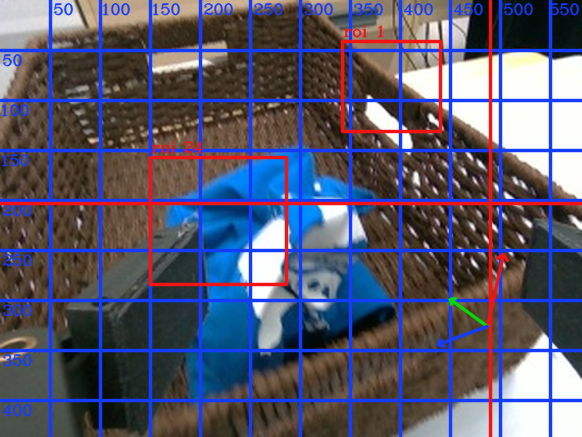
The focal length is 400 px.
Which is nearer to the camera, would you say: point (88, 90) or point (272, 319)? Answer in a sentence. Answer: Point (272, 319) sits closer.
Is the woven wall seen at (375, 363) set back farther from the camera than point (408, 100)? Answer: nope
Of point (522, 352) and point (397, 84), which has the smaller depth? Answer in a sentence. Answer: Point (522, 352) is the nearer one.
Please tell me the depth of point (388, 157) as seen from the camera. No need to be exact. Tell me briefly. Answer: Depth: 312 millimetres.
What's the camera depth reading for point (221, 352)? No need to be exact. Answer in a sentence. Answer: The camera is 189 millimetres from point (221, 352).
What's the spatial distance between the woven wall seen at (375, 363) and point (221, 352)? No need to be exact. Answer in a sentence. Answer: I get 86 millimetres.
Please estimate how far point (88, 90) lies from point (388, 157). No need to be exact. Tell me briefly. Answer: Straight line: 295 millimetres.
